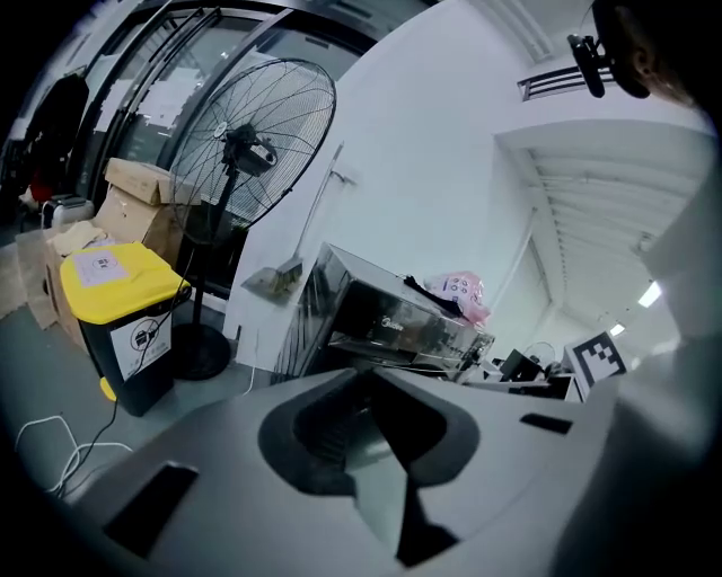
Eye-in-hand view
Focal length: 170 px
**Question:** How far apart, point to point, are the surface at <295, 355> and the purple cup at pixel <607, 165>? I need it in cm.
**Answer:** can't see any purple cup

